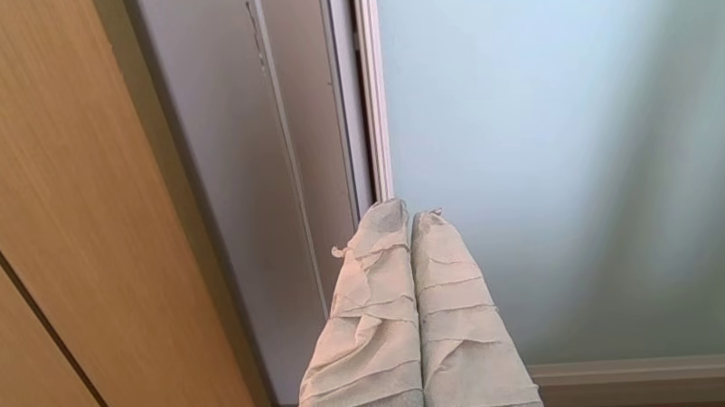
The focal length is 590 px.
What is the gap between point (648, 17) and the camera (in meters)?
0.513

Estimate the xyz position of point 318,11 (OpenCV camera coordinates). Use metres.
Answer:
(-0.035, -0.150, 0.472)

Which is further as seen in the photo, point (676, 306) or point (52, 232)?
point (676, 306)

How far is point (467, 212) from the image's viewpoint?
64.7cm

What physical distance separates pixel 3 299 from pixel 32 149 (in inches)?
7.35

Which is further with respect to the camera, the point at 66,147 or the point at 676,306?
the point at 676,306

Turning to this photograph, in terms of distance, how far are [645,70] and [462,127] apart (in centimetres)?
16.9

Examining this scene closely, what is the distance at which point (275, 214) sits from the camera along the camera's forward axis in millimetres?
592

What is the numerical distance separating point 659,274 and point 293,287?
17.40 inches

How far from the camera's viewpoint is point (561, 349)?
80.4 cm

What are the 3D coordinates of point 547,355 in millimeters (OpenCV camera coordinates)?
(257, 212, 813)

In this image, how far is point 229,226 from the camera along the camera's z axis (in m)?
0.599

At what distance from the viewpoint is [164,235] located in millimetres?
457

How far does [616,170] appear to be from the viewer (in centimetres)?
61.4

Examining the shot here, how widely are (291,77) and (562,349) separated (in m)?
0.546

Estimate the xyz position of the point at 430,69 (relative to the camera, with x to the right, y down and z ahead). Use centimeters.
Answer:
(6.1, -12.0, 54.2)

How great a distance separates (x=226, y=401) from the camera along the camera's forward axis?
2.030ft

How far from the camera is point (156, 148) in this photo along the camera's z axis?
0.414m

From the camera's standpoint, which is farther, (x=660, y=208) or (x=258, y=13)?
(x=660, y=208)

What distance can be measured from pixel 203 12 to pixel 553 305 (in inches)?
21.52

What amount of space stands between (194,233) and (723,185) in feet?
1.771
